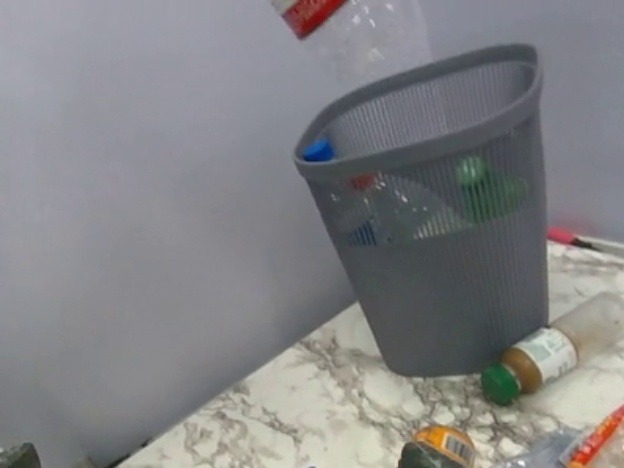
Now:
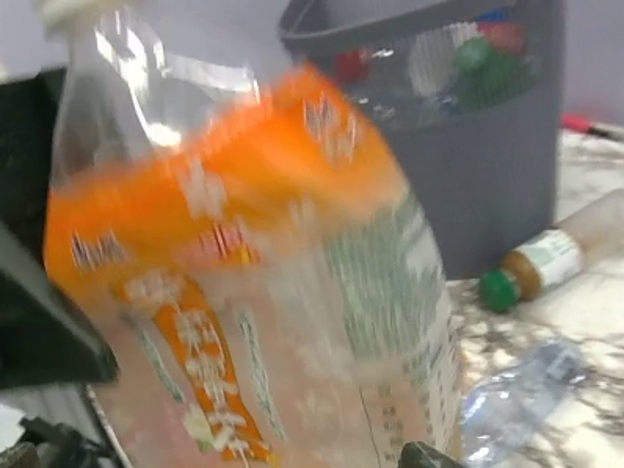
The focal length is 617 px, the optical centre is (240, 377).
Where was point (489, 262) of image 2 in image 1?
[490, 358]
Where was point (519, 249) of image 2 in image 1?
[517, 346]
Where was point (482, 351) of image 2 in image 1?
[488, 440]
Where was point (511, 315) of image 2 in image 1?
[514, 407]
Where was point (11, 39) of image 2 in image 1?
[58, 165]
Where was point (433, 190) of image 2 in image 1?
[436, 293]
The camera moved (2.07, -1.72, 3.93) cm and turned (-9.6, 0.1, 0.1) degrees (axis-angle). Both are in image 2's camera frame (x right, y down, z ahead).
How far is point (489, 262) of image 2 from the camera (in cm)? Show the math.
Same point in image 1: (490, 358)
Lens distortion: small
With the camera's turn undone = (490, 358) rotated by (9.6, -0.1, -0.1) degrees = (493, 253)
Disparity in y = 253 - 262 = -9 px, too small to triangulate
Depth ≈ 65.4 cm
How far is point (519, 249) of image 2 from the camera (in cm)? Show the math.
Same point in image 1: (517, 346)
Lens distortion: small
With the camera's turn undone = (517, 346) rotated by (9.6, -0.1, -0.1) degrees = (522, 240)
Disparity in y = 240 - 249 = -9 px, too small to triangulate
Depth ≈ 60.8 cm
